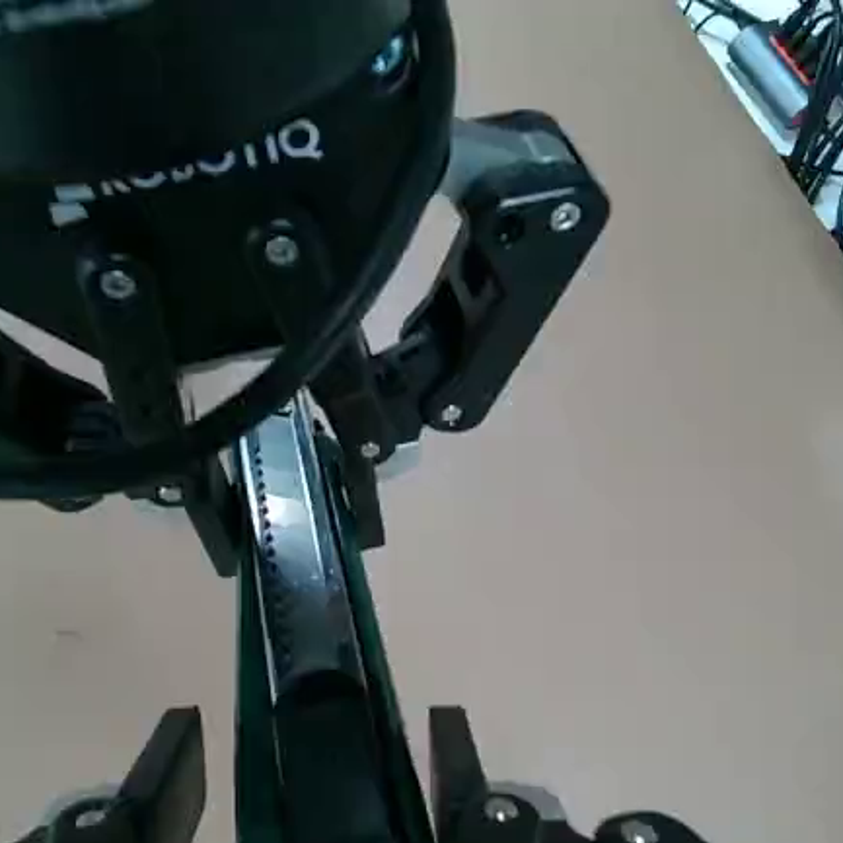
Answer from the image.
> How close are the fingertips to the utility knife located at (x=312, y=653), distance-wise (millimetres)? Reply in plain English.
The utility knife located at (x=312, y=653) lies roughly 30 millimetres from the fingertips.
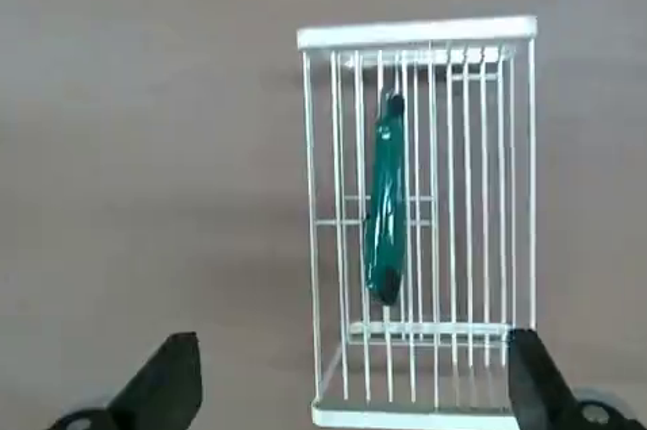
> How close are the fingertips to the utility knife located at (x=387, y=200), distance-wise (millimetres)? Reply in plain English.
The utility knife located at (x=387, y=200) lies roughly 283 millimetres from the fingertips.
